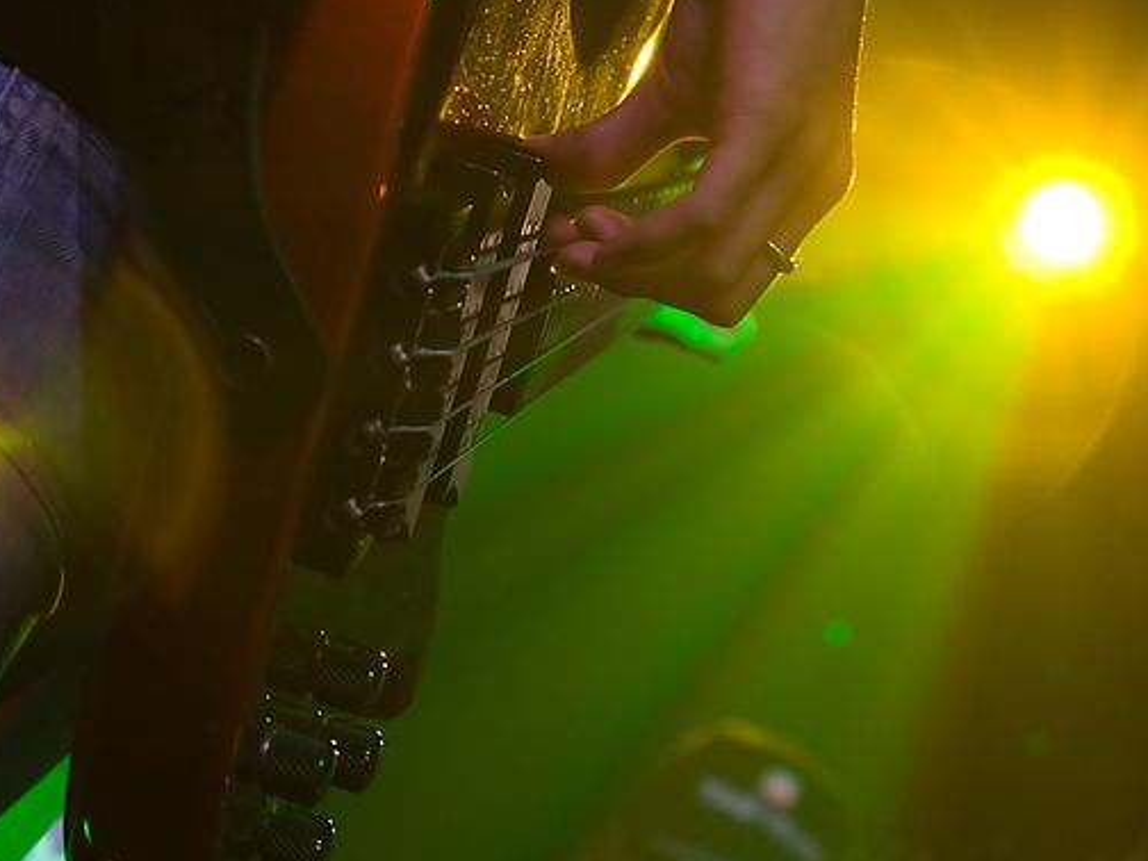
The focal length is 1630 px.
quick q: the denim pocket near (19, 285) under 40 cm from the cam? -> No
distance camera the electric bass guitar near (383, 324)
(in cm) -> Maybe 61.9 cm.
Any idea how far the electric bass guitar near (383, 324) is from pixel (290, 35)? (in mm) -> Estimated: 112 mm.
